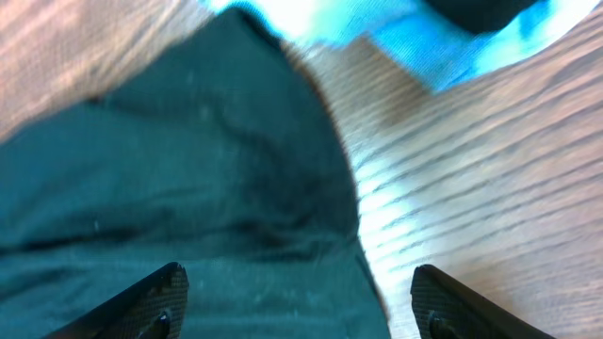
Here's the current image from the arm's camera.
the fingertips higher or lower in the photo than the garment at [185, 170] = lower
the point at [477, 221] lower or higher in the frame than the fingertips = higher
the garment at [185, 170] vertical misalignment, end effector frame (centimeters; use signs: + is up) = 0.5
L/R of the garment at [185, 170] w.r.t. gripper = left
